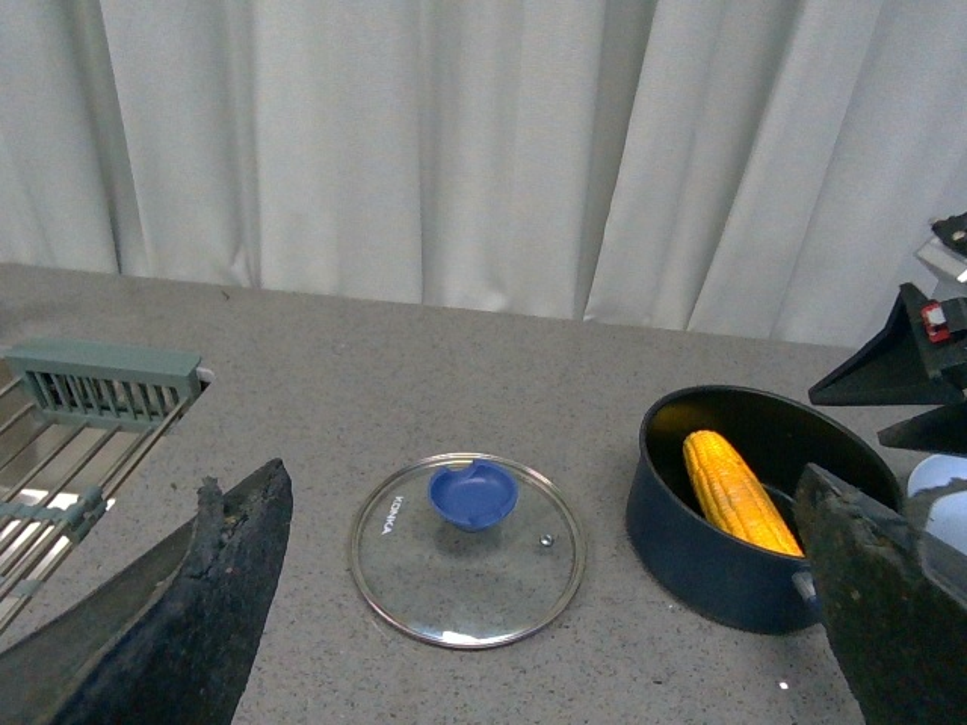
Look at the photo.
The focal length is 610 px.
Operator: Distance and direction, both horizontal and vertical, from the gripper's aim to the pot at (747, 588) in mm?
Robot: right by 153 and down by 232
Operator: Distance and direction, both horizontal and vertical, from the gripper's aim to the corn in mm?
Robot: right by 163 and down by 215
Operator: The corn: still ahead of the fingertips after they advance 310 millimeters in the direction they face? Write 1 for yes and 0 for no.
Robot: 0
Operator: Is the gripper going to be short of the pot even after moving 340 millimeters in the direction it points? Write 1 for yes and 0 for no.
Robot: 0
